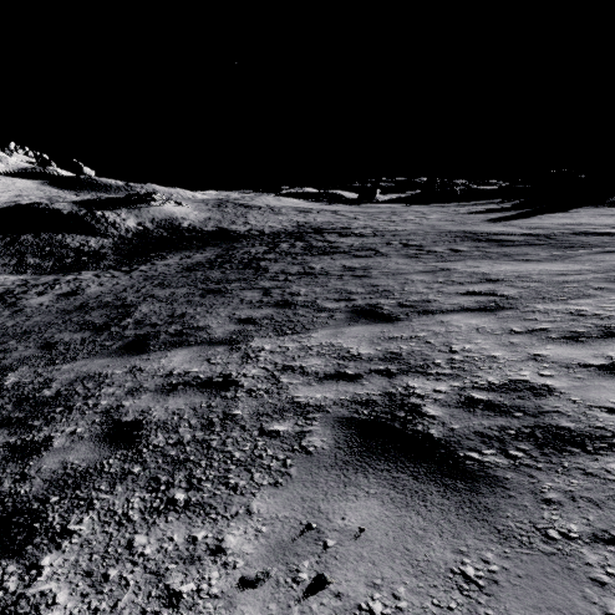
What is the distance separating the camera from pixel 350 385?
12.0 ft

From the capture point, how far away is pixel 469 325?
5.08 meters

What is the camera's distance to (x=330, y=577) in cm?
159

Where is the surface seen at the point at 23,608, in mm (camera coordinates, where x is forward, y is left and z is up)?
(1789, 1235, -1306)

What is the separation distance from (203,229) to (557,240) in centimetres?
2772

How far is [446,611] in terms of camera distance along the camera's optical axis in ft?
4.48

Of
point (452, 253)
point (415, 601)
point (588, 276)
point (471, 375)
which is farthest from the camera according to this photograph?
point (452, 253)

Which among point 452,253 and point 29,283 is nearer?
point 452,253

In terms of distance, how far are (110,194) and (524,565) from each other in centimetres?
7550

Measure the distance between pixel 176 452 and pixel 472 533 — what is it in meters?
2.16

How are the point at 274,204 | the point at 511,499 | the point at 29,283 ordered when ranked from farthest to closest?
the point at 274,204 → the point at 29,283 → the point at 511,499

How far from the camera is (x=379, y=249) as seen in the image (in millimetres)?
15718

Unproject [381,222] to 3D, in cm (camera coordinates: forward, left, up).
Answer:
(2879, -544, 623)

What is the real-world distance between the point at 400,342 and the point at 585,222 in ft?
68.2

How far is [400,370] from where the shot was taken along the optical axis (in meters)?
3.84

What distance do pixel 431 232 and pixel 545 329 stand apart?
17.0 m

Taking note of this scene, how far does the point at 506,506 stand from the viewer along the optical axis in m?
1.81

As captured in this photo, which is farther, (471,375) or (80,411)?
(80,411)

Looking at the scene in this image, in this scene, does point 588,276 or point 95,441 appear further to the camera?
point 588,276

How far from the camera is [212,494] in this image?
240 centimetres

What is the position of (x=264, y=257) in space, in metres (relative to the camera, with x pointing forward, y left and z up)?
(17.54, 1.87, 2.23)

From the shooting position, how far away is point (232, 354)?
5.64 metres

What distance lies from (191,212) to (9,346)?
36096 millimetres
